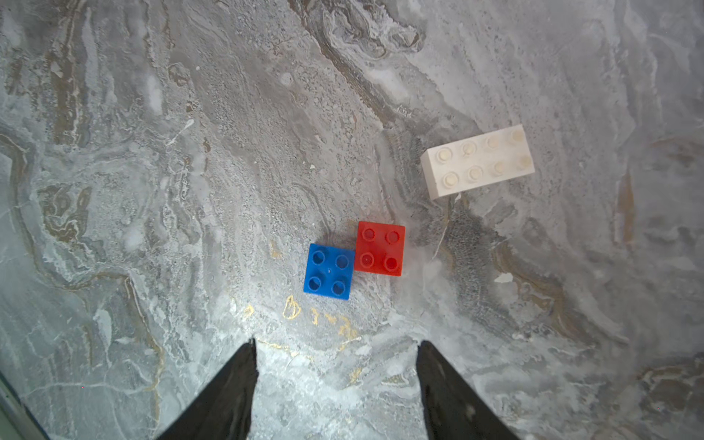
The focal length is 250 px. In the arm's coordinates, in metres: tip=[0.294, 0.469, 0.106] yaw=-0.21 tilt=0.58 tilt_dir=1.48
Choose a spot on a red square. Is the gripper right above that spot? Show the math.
Red square: at (380, 248)
Spot straight below the gripper: (349, 304)
Offset right in the image ≈ 0.021 m
Offset up in the image ≈ 0.038 m
Image right, in the arm's axes = (cos(yaw), sin(yaw)) = (cos(-0.21), sin(-0.21)) = (0.978, -0.208)
Image up, in the arm's axes = (-sin(yaw), cos(yaw)) = (0.208, 0.978)
Move = offset right × image right + offset up × image up = 0.021 × (0.978, -0.208) + 0.038 × (0.208, 0.978) = (0.028, 0.033) m
New position = tip + move = (0.294, 0.469) + (0.028, 0.033) = (0.322, 0.502) m
Length of the move = √(0.028² + 0.033²) = 0.043 m
Lined up (within 0.02 m)? 0.043 ≥ 0.02, so no
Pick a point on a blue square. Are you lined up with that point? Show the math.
Blue square: at (328, 272)
Spot straight below the gripper: (349, 304)
Offset right in the image ≈ -0.013 m
Offset up in the image ≈ 0.023 m
Image right, in the arm's axes = (cos(yaw), sin(yaw)) = (cos(-0.21), sin(-0.21)) = (0.978, -0.208)
Image up, in the arm's axes = (-sin(yaw), cos(yaw)) = (0.208, 0.978)
Move = offset right × image right + offset up × image up = -0.013 × (0.978, -0.208) + 0.023 × (0.208, 0.978) = (-0.008, 0.025) m
New position = tip + move = (0.294, 0.469) + (-0.008, 0.025) = (0.286, 0.494) m
Length of the move = √((-0.008)² + 0.025²) = 0.026 m
Lined up (within 0.02 m)? 0.026 ≥ 0.02, so no
